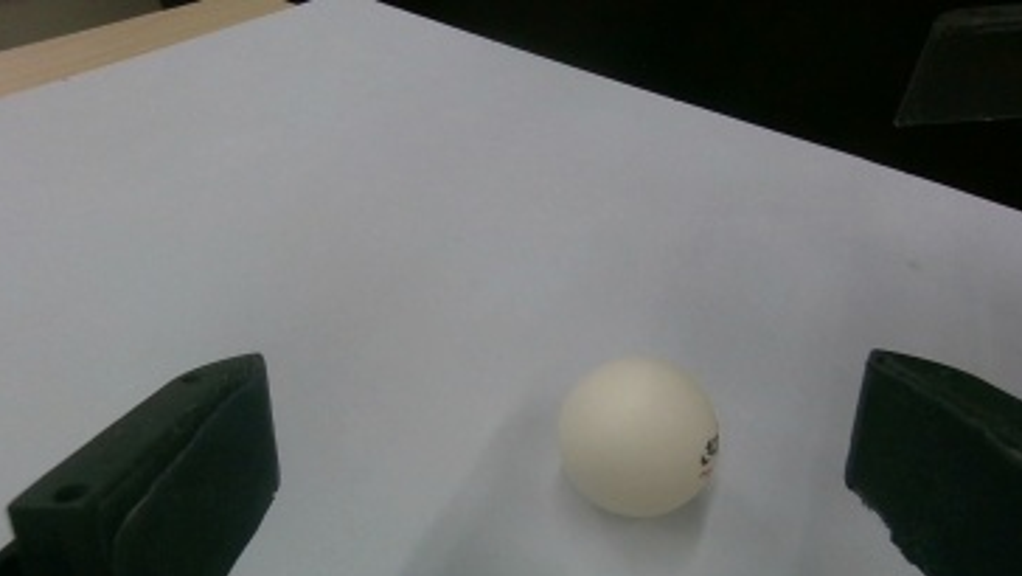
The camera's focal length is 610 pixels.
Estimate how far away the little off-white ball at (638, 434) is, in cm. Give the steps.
Actual span ≈ 3.8 cm
Opposite edges: (638, 358), (638, 515)
Apparent span = 515 - 358 = 157 px
Depth = focal length · actual span / apparent span = 610 · 3.8 / 157 = 14.8 cm
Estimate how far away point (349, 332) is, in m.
0.203
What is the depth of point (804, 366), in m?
0.212
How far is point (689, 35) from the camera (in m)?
0.680
